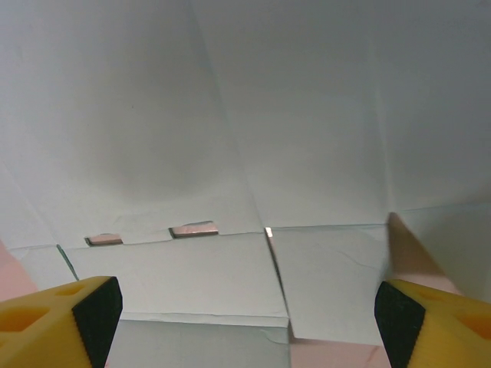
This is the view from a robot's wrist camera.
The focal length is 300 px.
Operator: Does reaching the box at pixel <304, 119> mean moving the hand left or right?
Robot: Right.
Operator: Does the hand have to go higher or lower in its camera image to point at the box at pixel <304, 119>?
Robot: Up.
Operator: remaining end effector advance to the box at pixel <304, 119>, in cm?
Robot: 1.4 centimeters.
